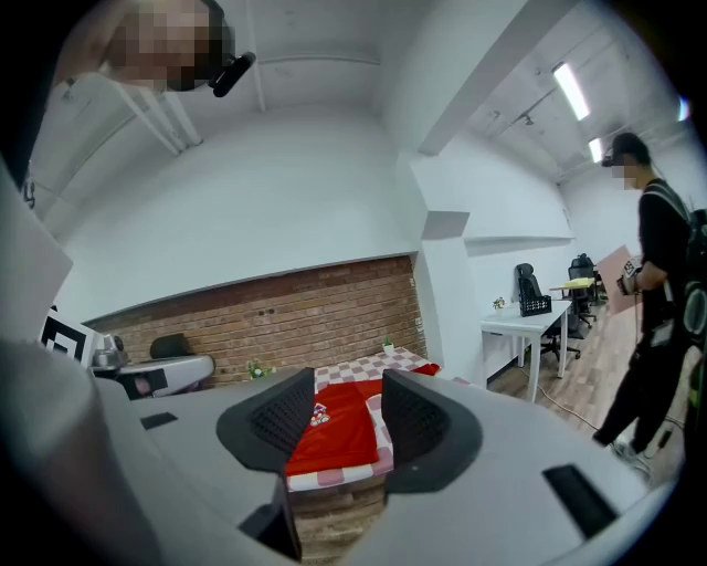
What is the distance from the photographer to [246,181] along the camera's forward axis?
952 millimetres

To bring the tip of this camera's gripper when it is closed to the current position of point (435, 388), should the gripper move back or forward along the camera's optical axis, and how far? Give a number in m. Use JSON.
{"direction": "back", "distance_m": 0.035}

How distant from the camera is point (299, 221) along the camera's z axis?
996 mm

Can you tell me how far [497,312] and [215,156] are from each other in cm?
275.2

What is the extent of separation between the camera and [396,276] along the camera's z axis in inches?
48.43

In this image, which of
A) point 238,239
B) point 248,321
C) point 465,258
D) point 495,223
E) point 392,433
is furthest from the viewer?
point 495,223

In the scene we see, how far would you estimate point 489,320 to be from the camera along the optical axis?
1.155m

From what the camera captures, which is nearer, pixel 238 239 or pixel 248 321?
pixel 238 239

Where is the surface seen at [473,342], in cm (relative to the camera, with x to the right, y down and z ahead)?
(95.2, 40.5, 107.7)

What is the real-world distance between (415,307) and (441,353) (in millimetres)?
384

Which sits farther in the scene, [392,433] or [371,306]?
[371,306]

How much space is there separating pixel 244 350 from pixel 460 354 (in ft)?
5.017

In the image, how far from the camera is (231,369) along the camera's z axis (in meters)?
0.960

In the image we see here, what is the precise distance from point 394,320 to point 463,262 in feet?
2.261

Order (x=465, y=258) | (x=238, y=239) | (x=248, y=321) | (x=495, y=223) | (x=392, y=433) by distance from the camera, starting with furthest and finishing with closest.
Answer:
1. (x=495, y=223)
2. (x=465, y=258)
3. (x=248, y=321)
4. (x=238, y=239)
5. (x=392, y=433)

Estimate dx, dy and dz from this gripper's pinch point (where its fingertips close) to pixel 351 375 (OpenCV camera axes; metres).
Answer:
(0.022, 0.435, 0.781)

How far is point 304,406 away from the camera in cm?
9.2

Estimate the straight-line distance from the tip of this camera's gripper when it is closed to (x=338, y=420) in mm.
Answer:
594

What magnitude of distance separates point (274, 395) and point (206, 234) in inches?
50.57

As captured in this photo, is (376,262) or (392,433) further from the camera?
(376,262)

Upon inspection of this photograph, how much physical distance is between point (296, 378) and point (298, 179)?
1279mm

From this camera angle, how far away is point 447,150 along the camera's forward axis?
1340 mm

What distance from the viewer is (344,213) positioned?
1.054 meters

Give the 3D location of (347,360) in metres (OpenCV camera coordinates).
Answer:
(-0.012, 0.499, 1.112)

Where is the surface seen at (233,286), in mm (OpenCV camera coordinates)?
(-795, -17, 1017)

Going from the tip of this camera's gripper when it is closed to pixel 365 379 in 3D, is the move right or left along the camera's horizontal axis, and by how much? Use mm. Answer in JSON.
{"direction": "right", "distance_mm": 90}

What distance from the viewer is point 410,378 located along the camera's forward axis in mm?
87
